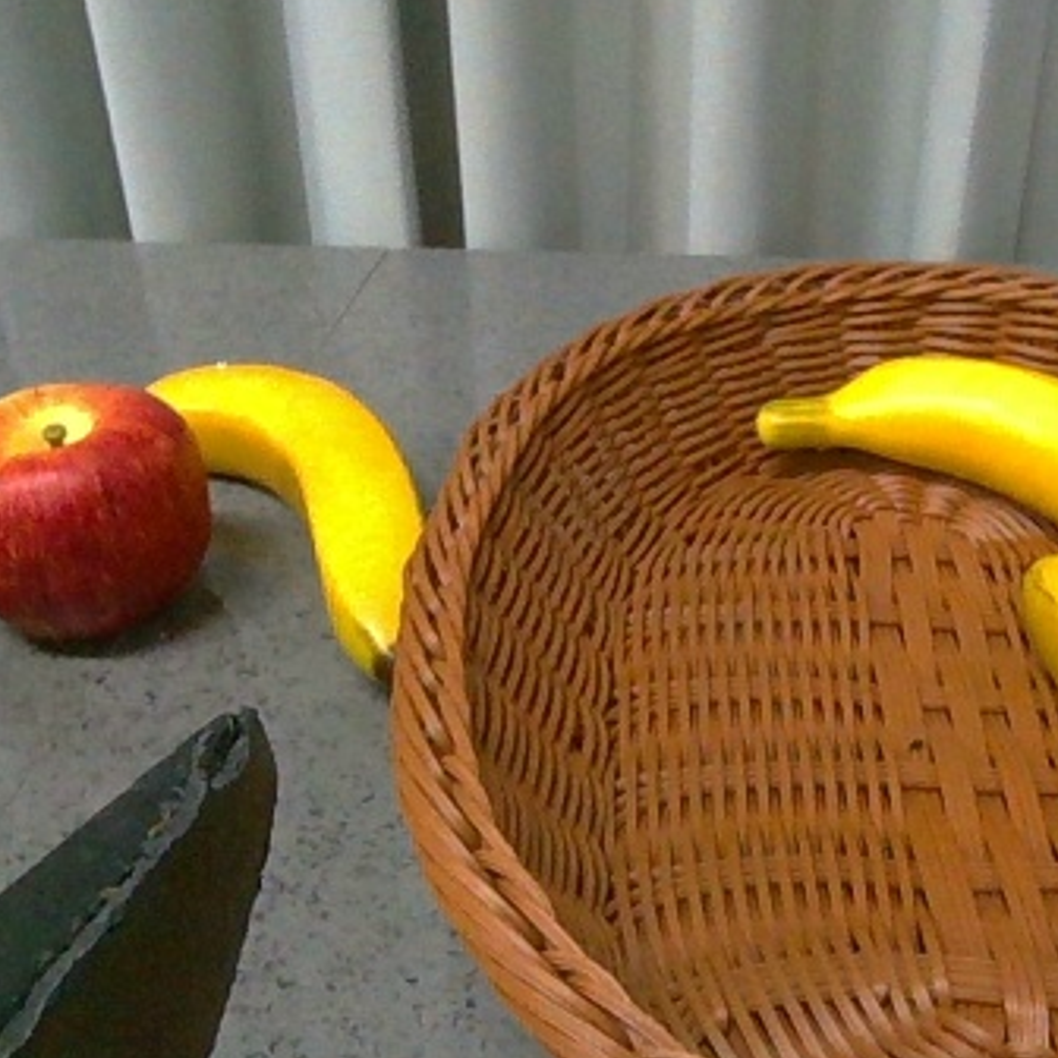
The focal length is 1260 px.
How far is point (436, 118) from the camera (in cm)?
62.3
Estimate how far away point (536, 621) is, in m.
0.307
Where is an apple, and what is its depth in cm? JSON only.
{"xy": [67, 486], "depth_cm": 32.7}
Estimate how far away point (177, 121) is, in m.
0.622
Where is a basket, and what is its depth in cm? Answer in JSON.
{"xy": [769, 826], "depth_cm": 28.2}
